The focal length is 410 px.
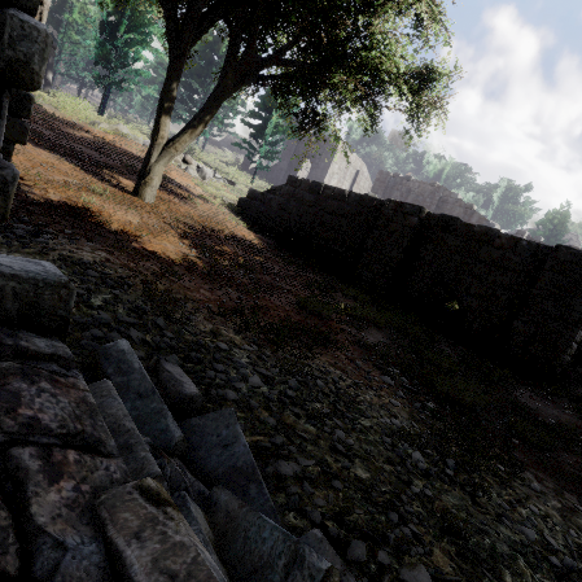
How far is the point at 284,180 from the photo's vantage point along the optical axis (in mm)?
42348

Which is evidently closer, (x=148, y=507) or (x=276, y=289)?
(x=148, y=507)

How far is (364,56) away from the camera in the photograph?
10.9 metres

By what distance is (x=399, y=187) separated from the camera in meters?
35.7

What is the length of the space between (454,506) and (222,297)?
4633mm

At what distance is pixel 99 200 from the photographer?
8702 millimetres

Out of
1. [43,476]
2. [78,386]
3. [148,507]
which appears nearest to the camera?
[43,476]

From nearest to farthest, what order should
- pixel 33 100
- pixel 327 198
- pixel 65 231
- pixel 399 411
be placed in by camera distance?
pixel 399 411 < pixel 65 231 < pixel 33 100 < pixel 327 198

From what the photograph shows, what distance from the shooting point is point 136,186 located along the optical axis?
34.4ft

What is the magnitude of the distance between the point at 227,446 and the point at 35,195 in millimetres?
6586

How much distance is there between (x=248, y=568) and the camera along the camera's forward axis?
1675mm

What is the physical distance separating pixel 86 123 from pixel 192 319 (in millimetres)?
16256

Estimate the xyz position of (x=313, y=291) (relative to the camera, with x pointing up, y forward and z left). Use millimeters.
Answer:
(-41, 10105, -553)

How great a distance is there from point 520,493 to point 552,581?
1.32m

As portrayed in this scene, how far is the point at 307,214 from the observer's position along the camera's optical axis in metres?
15.6

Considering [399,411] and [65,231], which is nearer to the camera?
[399,411]

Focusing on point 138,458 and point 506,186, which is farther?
point 506,186

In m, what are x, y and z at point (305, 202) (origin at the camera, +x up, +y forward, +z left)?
(3.19, 15.72, -0.56)

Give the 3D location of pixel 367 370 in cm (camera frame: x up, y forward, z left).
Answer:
(-128, 648, -123)

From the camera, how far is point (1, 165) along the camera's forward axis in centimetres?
262

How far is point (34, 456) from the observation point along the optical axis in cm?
112

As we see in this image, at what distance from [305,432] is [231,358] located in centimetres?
143

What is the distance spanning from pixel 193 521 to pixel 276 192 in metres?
15.8
